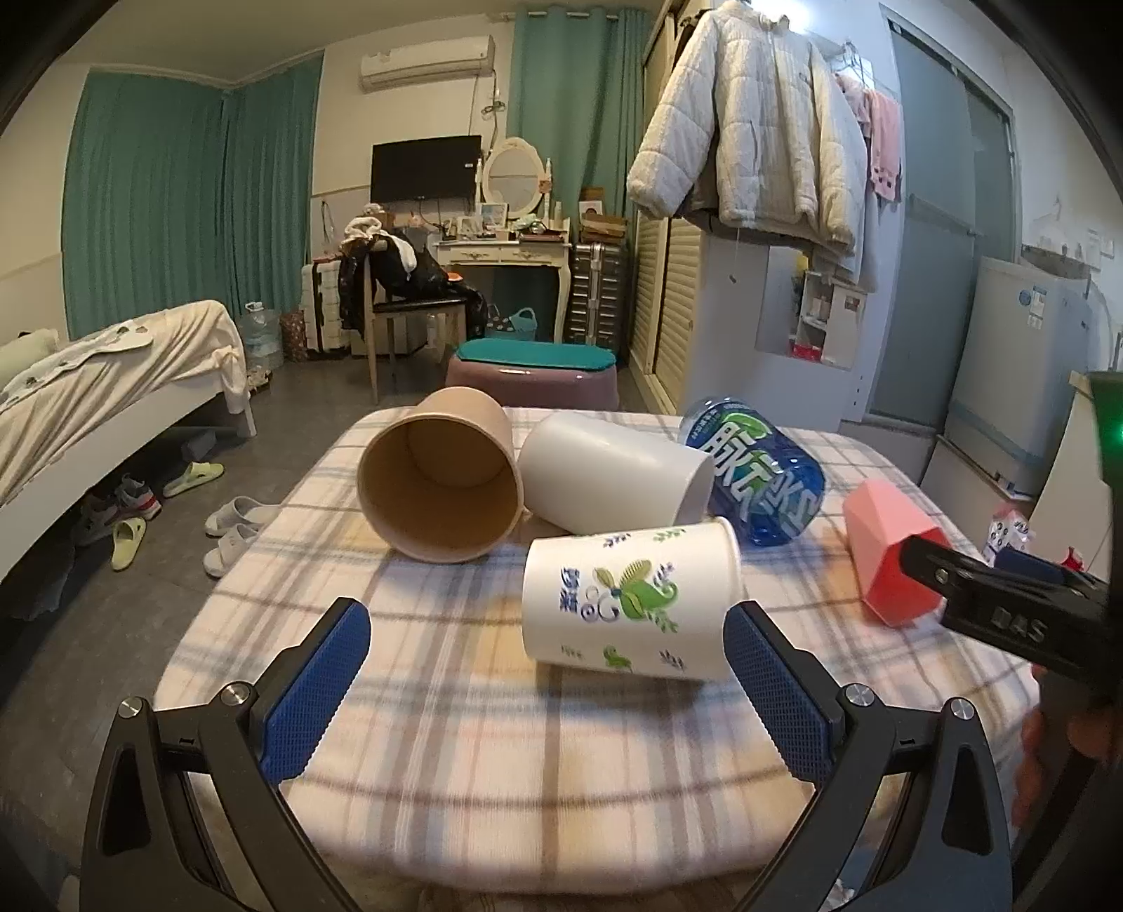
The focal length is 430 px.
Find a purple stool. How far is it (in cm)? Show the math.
Pixel: (533, 368)
Edge pixels: (448, 368), (617, 380)
Apparent size = sqrt((617 - 448)^2 + (380 - 368)^2) = 169 px
Real size: about 31.7 cm
Distance = focal length * real size / apparent size = 430 * 31.7 / 169 = 80.7 cm
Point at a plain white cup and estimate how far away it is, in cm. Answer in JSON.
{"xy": [610, 481], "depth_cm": 21.8}
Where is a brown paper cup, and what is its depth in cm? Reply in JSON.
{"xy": [439, 485], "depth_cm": 29.4}
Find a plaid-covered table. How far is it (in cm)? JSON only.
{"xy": [490, 736], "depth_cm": 14.7}
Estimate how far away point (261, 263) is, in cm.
249.0
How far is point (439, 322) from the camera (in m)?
2.379
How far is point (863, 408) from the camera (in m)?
1.249
